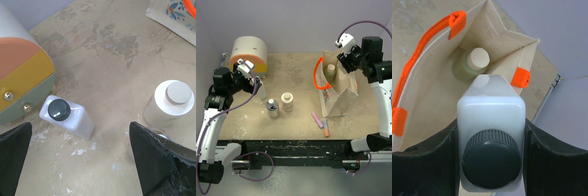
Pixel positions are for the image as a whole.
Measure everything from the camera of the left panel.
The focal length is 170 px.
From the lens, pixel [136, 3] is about 0.558 m away.
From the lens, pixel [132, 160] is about 0.395 m away.
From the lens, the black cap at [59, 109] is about 0.262 m away.
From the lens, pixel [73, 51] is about 0.518 m away.
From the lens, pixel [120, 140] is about 0.413 m away.
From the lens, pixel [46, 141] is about 0.428 m away.
